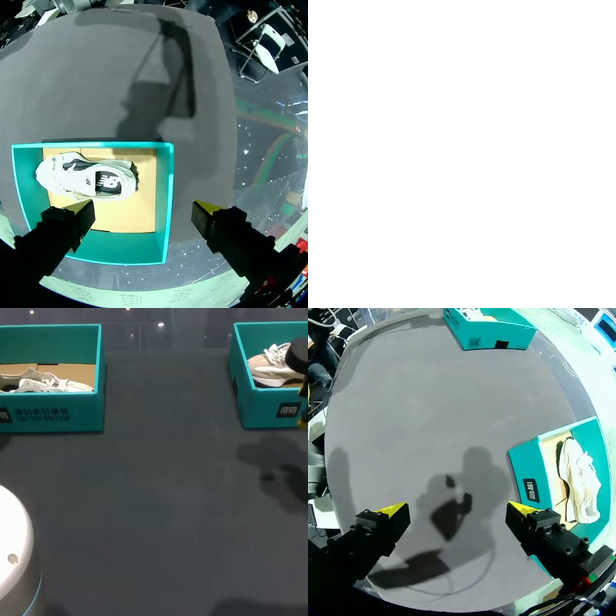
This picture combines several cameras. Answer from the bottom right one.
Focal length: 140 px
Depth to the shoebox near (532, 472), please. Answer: Looks like 10.0 inches.
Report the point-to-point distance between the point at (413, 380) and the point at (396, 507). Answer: 16.0 inches or so.
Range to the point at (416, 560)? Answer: The point at (416, 560) sits about 12.2 inches away.
